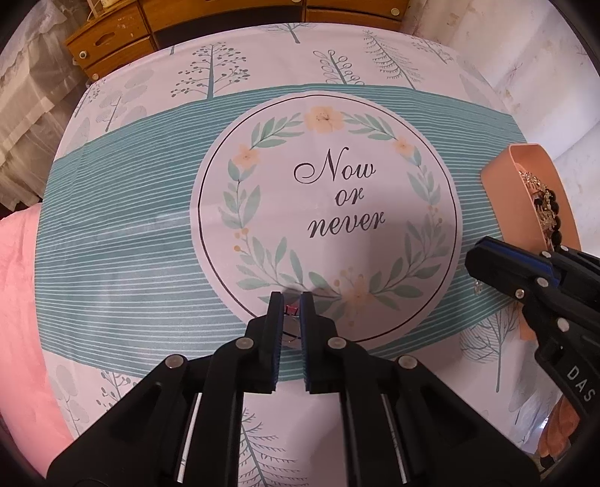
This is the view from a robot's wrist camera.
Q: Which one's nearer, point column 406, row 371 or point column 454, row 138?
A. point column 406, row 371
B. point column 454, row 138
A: A
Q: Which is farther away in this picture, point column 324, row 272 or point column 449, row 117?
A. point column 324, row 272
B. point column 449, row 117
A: B
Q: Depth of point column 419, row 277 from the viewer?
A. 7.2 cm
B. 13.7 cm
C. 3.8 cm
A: B
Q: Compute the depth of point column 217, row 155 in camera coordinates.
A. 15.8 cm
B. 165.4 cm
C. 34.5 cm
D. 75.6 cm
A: A
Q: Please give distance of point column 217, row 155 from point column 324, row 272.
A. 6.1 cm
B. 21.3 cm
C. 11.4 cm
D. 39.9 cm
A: C
